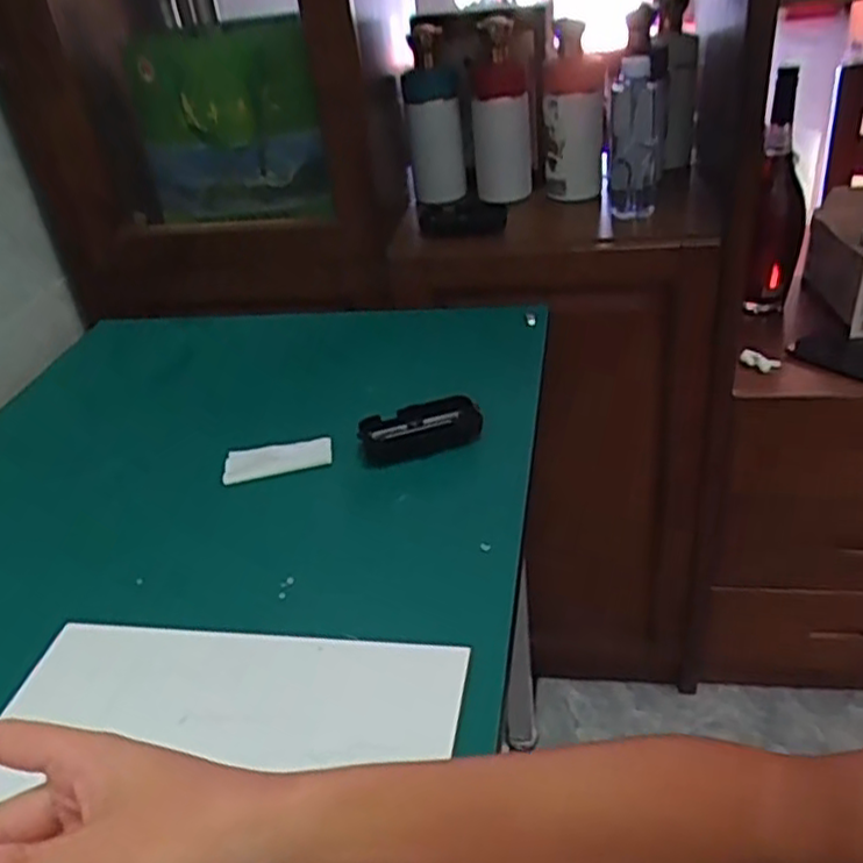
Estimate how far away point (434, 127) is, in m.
1.215
